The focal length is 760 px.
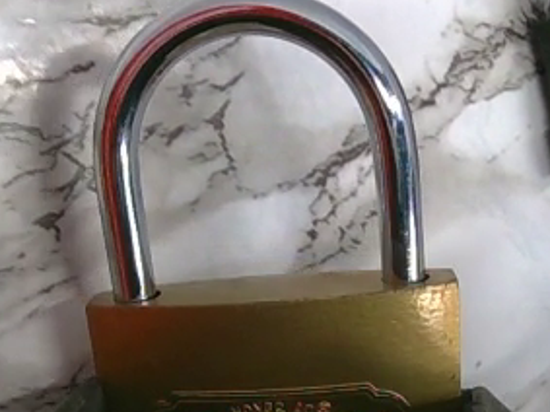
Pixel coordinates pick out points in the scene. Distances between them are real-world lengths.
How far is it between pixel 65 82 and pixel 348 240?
0.075m

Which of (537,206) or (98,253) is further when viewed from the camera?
(537,206)

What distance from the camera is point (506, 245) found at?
8.60 inches

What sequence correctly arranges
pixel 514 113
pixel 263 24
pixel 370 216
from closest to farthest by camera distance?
1. pixel 263 24
2. pixel 370 216
3. pixel 514 113

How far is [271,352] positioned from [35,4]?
0.249ft

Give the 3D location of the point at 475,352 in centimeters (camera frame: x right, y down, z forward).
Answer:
(5.8, 4.2, 21.3)

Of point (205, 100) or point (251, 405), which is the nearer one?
point (251, 405)

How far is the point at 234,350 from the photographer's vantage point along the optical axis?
0.131 metres

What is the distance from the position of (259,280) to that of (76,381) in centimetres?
4.2

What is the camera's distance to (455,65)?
0.673ft

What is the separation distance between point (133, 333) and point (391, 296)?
0.046m

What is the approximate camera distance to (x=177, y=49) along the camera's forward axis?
12.9cm

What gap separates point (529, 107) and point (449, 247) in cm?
5.1

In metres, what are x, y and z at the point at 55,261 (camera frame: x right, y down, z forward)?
(-0.042, 0.011, 0.148)

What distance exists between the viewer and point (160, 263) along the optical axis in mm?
159

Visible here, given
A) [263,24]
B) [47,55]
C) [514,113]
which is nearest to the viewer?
[263,24]

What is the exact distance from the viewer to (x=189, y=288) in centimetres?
14.1

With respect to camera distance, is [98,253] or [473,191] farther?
[473,191]

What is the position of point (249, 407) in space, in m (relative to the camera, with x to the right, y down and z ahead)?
(-0.005, 0.036, 0.132)

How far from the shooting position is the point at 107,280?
0.153 m

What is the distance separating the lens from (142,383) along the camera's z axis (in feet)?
0.443

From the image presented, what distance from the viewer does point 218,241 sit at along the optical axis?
0.167m

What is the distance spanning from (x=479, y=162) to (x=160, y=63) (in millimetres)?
112
